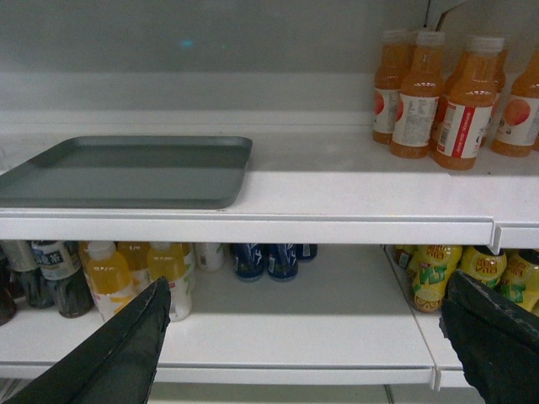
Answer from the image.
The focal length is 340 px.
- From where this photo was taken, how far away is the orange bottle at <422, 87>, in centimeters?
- 53.9 cm.
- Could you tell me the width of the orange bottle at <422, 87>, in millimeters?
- I'd estimate 59 mm.
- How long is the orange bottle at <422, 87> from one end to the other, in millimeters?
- Somewhere around 197 mm.
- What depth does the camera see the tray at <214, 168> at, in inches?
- Roughly 21.2 in.
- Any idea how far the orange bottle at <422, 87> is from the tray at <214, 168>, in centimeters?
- approx 35.7 cm
